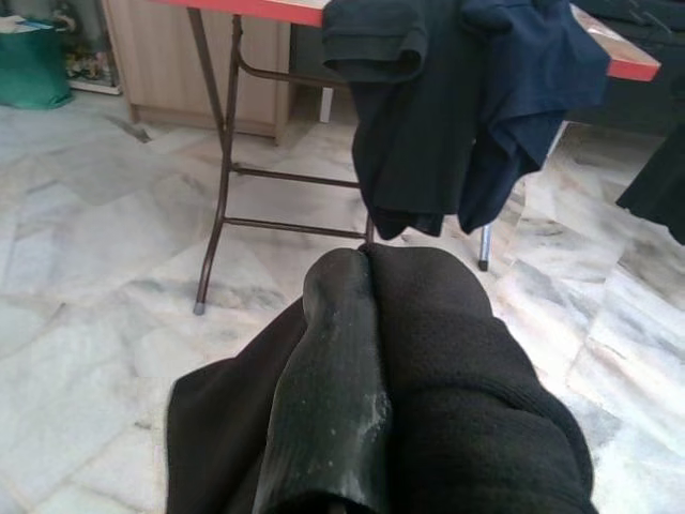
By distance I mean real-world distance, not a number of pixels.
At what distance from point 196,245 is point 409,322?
43.99 inches

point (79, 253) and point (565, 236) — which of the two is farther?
point (565, 236)

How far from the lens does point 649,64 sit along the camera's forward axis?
1.636 feet

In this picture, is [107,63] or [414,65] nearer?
[414,65]

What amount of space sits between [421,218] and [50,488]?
735 mm

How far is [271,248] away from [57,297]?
1.651 feet

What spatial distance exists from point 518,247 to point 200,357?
0.993 meters

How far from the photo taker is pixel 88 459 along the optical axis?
728 millimetres

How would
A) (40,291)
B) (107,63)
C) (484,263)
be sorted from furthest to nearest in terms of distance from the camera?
(107,63) → (484,263) → (40,291)

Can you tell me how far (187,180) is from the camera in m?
1.319

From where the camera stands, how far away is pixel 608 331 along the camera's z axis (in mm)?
1136

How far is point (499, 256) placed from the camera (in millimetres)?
1303

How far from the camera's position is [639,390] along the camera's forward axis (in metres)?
1.012

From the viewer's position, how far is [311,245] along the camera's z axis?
1194 millimetres

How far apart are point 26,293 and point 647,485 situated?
136.1 cm

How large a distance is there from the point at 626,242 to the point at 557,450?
5.467ft

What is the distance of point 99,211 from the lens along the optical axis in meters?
1.162

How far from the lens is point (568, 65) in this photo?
470 mm

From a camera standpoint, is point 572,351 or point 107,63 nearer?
point 572,351

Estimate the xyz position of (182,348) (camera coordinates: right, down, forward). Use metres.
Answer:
(-0.339, 0.188, 0.904)

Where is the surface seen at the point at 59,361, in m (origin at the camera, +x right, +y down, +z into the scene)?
(-0.564, 0.202, 0.847)

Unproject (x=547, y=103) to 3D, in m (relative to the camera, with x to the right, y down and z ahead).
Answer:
(0.233, -0.178, 0.486)

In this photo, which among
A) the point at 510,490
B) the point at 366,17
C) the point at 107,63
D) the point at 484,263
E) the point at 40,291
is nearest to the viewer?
the point at 510,490
